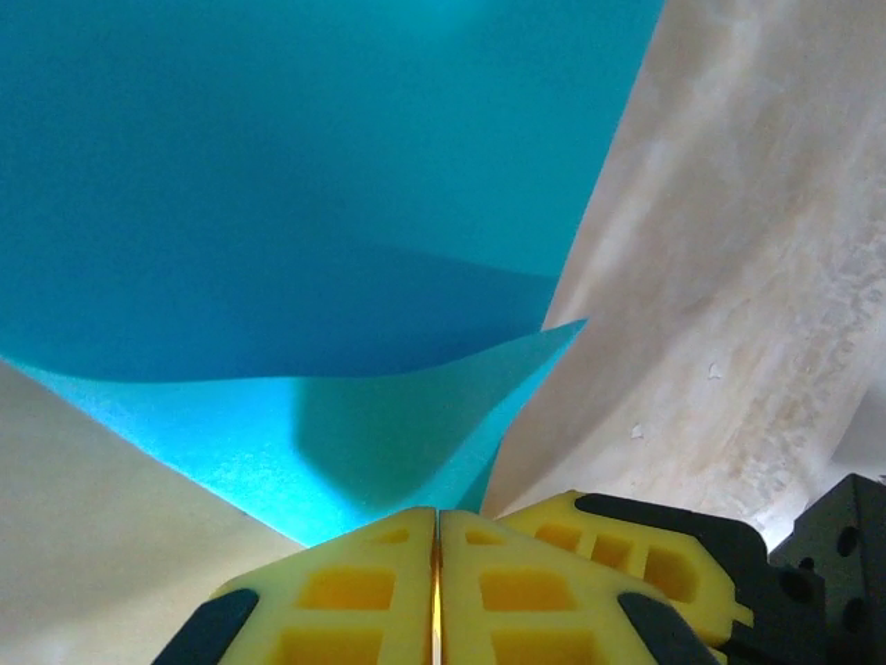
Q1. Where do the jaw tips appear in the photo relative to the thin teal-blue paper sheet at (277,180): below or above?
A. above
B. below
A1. B

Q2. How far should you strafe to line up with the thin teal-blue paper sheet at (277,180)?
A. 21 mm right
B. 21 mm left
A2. B

